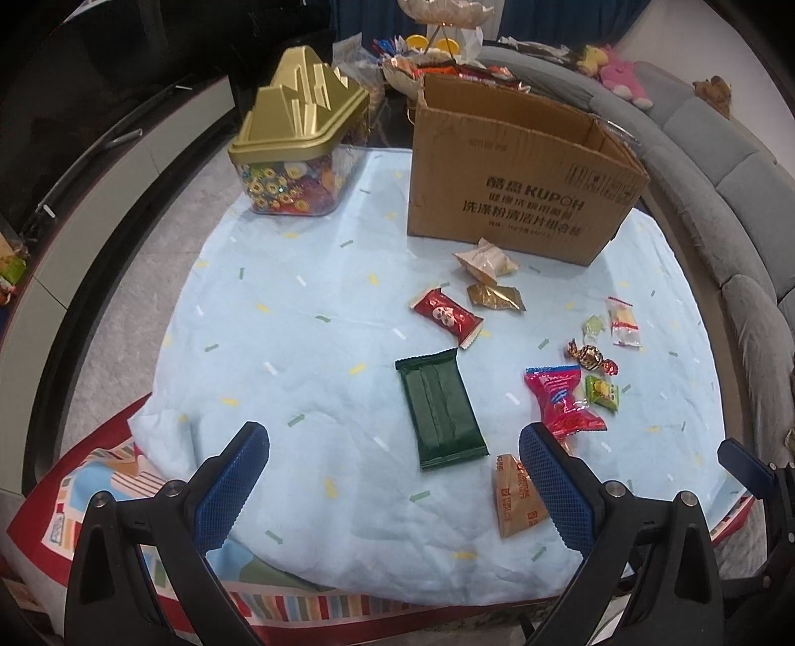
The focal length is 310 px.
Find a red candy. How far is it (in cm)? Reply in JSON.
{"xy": [432, 303], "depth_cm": 26.4}
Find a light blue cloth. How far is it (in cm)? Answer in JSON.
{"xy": [249, 348], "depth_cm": 25.4}
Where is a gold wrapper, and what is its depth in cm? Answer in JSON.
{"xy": [498, 297], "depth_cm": 28.0}
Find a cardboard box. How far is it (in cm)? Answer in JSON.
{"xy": [520, 171], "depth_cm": 22.4}
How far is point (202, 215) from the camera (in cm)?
94.1
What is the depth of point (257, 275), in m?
0.292
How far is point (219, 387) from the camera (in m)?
0.236
